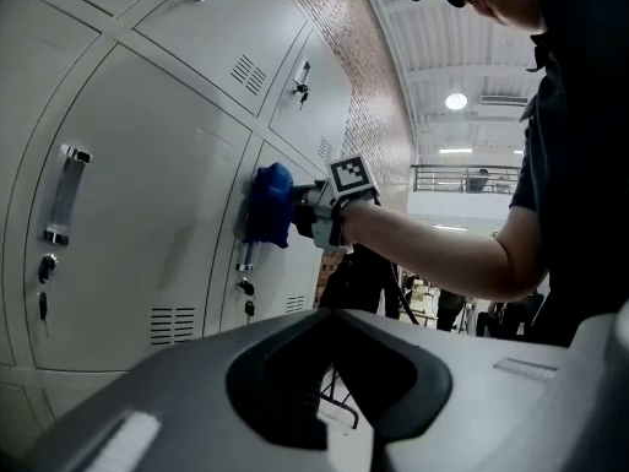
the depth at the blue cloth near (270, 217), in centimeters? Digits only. 31.3
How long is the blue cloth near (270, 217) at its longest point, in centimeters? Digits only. 14.0
